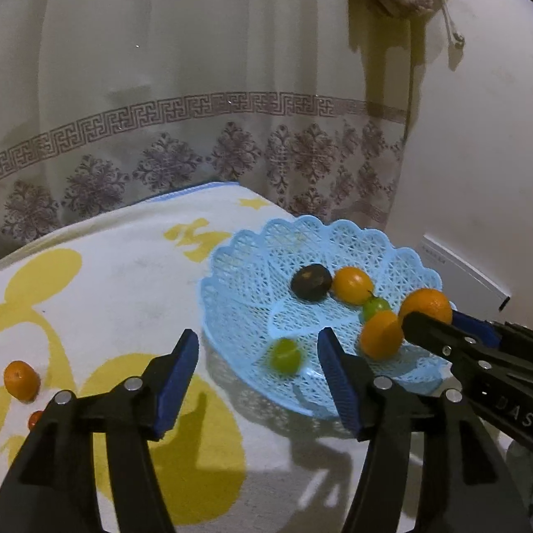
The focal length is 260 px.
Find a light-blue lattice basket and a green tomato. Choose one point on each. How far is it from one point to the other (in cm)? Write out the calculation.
Light-blue lattice basket: pixel (250, 305), depth ~ 23.1 cm
Green tomato: pixel (284, 352), depth ~ 17.4 cm
Gap across the image ~ 3.6 cm
Depth gap = 23.1 - 17.4 = 5.7 cm
Total distance = sqrt(gap across the image**2 + depth gap**2) = sqrt(3.6**2 + 5.7**2) = 6.7 cm
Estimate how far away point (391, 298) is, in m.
0.235
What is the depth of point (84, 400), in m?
0.065
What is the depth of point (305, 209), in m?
0.645
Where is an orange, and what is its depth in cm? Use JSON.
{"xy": [381, 337], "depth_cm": 18.1}
